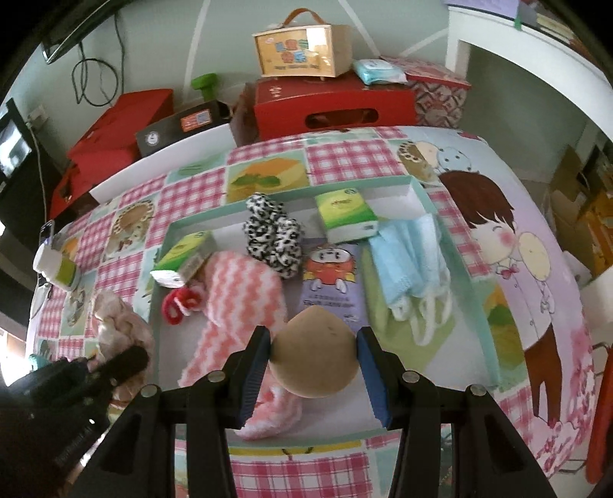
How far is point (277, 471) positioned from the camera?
13.9 cm

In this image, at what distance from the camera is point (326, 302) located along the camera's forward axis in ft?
0.60

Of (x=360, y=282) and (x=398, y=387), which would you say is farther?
(x=360, y=282)

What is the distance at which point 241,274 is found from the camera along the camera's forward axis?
0.623 feet

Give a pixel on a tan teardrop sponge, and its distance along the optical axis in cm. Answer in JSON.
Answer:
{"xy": [314, 360], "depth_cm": 11.0}

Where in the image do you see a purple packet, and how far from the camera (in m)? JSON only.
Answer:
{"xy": [331, 280], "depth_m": 0.192}

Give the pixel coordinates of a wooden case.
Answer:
[303,50]

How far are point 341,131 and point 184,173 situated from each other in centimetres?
27.3

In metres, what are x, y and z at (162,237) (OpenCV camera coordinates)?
(-0.203, -0.045, 0.275)

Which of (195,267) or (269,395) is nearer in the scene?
(269,395)

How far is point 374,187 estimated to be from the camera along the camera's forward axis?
24.4 cm

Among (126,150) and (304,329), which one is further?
(126,150)

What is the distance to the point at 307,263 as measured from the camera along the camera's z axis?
0.651 feet

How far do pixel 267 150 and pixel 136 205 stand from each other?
0.824ft

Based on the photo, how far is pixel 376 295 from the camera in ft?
0.61

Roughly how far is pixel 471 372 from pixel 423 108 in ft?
1.87

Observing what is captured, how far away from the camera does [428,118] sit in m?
0.45

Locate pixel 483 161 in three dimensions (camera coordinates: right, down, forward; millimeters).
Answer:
(275, -173, 270)

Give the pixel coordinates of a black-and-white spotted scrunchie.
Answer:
[272,238]

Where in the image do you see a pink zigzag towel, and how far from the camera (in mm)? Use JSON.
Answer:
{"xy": [245, 291], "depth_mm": 177}

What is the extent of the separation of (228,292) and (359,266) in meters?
0.11

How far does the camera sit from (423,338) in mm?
170
